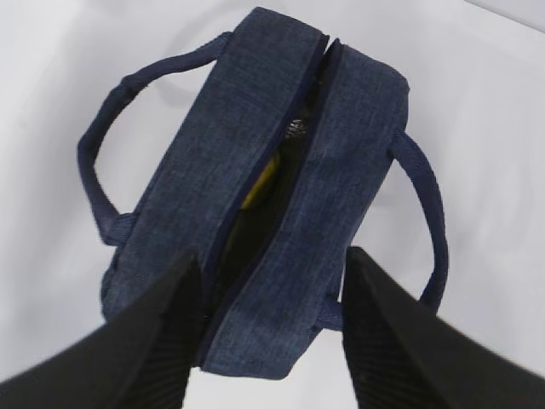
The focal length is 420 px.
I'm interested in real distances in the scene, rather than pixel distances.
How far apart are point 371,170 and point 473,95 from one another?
0.282 meters

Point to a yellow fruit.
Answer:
(257,185)

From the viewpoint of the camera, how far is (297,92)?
24.0 cm

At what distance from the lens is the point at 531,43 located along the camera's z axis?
470 millimetres

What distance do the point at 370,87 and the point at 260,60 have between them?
2.63 inches

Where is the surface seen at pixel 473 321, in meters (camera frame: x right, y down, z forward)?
(0.198, 0.132, 0.421)

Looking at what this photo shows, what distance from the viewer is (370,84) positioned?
24.9cm

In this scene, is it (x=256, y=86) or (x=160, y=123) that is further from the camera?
(x=160, y=123)

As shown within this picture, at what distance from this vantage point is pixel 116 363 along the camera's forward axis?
0.067m

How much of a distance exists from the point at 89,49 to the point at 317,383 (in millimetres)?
407

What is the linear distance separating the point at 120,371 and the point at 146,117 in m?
0.393

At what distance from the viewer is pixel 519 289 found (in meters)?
0.428

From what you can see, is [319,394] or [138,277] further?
[319,394]

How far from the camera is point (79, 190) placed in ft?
1.381

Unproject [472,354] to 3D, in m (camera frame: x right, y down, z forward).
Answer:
(0.033, 0.027, 0.070)

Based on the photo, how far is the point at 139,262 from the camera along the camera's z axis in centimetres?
22.6

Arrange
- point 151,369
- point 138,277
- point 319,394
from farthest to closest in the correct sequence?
1. point 319,394
2. point 138,277
3. point 151,369

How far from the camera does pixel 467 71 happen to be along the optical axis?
0.460 meters
